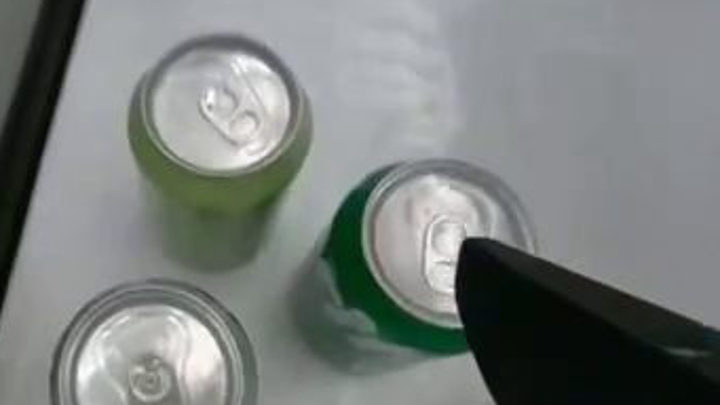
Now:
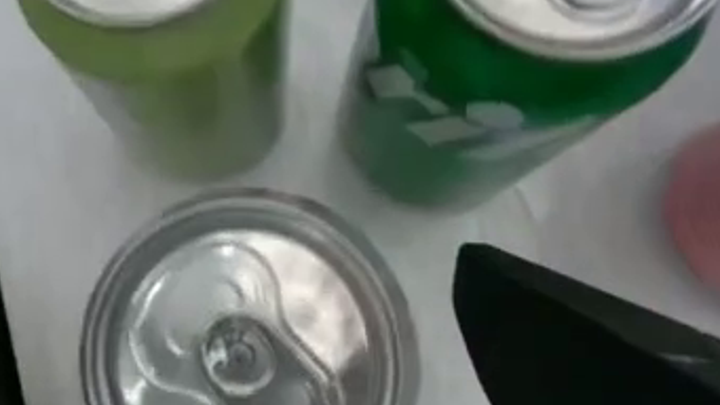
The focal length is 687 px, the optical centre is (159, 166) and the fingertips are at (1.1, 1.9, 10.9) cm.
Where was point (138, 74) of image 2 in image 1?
[176, 193]
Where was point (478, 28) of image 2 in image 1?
[369, 271]
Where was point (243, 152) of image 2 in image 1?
[221, 262]
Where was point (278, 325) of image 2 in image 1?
[179, 372]
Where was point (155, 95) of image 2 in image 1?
[181, 210]
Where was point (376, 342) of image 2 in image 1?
out of view
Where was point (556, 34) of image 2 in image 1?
[408, 295]
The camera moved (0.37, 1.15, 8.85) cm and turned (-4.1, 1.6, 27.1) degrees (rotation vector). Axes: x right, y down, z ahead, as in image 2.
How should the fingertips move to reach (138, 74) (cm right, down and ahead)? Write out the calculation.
Same point in image 1: (176, 193)
Lens distortion: small
Without the rotation = (176, 193) rotated by (4.1, -1.6, -27.1) degrees = (157, 139)
Shift in y = 139 - 74 = 65 px
Pixels from centre = 139 - 166 = -27 px
Depth = (focal length * move down - pixels from centre * move ahead) / shift = (687 * 1.15 - (-27) * 8.85) / 65 = (790.05 - (-238.95)) / 65 = 1029 / 65 = 15.8 cm
Right of the camera = (x - centre x) * depth / focal length = (138 - 159) * 15.8 / 687 = -0.5 cm
Down from the camera = (y - centre y) * depth / focal length = (74 - 166) * 15.8 / 687 = -2.1 cm
Offset = (right, down, depth) - fingertips = (-0.5, -2.1, 15.8) - (1.1, 1.9, 10.9) = (-1.6, -4.0, 4.9) cm
If I closed now, would that point be between the fingertips? no
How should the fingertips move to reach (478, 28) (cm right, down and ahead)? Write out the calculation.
Same point in image 1: (369, 271)
Lens distortion: small
Without the rotation = (369, 271) rotated by (4.1, -1.6, -27.1) degrees = (361, 121)
Shift in x = 361 - 478 = -117 px
Pixels from centre = 361 - 159 = 202 px
Depth = (focal length * move right - pixels from centre * move ahead) / shift = (687 * 0.37 - 202 * 8.85) / (-117) = (254.19 - 1787.7) / (-117) = -1533.51 / (-117) = 13.1 cm
Right of the camera = (x - centre x) * depth / focal length = (478 - 159) * 13.1 / 687 = 6.1 cm
Down from the camera = (y - centre y) * depth / focal length = (28 - 166) * 13.1 / 687 = -2.6 cm
Offset = (right, down, depth) - fingertips = (6.1, -2.6, 13.1) - (1.1, 1.9, 10.9) = (5.0, -4.5, 2.2) cm
If I closed now, would that point be between the fingertips? no
